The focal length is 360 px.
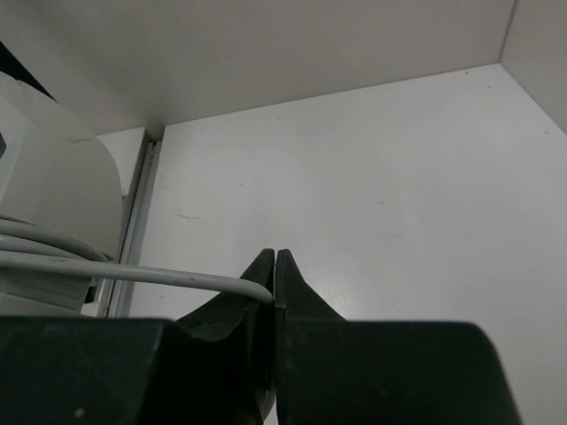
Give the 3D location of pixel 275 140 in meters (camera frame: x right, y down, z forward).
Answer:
(-0.015, -0.133, 0.669)

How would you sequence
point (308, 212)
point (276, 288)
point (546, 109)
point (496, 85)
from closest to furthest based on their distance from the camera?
1. point (276, 288)
2. point (308, 212)
3. point (546, 109)
4. point (496, 85)

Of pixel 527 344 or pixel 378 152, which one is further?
pixel 378 152

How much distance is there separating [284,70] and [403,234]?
0.393 meters

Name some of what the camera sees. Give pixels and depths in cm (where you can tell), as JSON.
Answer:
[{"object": "white earcup", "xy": [53, 195], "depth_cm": 11.6}, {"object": "cable", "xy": [126, 276]}]

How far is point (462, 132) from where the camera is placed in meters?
0.603

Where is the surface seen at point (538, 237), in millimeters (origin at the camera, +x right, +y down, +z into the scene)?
(335, 33, 463)

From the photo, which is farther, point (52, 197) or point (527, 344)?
point (527, 344)

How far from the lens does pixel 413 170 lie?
22.36 inches

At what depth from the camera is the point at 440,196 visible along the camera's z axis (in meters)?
0.529

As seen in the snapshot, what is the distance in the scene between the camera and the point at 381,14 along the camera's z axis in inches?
24.57

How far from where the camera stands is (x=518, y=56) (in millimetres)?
642

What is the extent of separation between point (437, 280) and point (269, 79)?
1.573 feet

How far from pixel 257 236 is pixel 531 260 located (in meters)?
0.365

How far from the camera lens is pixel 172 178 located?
25.68 inches

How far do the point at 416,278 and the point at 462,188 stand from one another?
173 mm

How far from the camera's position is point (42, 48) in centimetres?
61.3

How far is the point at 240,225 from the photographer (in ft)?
1.829
